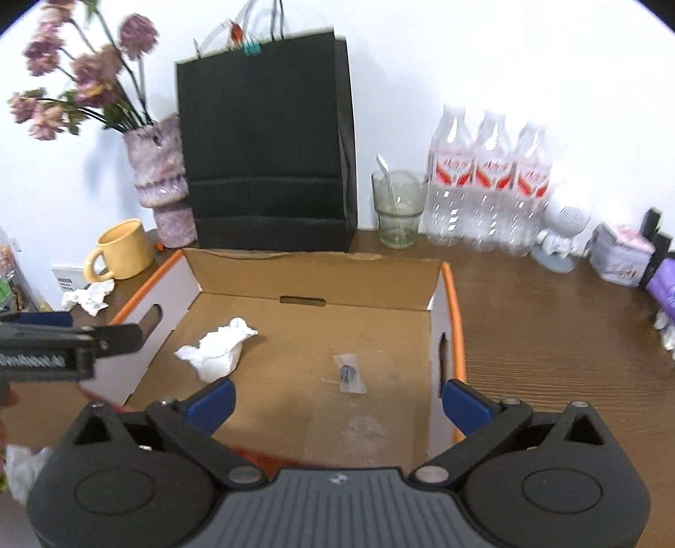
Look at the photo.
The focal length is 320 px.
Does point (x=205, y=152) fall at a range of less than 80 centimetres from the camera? yes
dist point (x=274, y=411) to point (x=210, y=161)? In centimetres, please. 36.9 centimetres
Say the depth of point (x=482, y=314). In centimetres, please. 36.5 centimetres
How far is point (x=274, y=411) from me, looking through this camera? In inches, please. 10.7 inches
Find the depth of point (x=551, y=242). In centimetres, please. 44.7 centimetres
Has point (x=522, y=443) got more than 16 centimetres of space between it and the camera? no
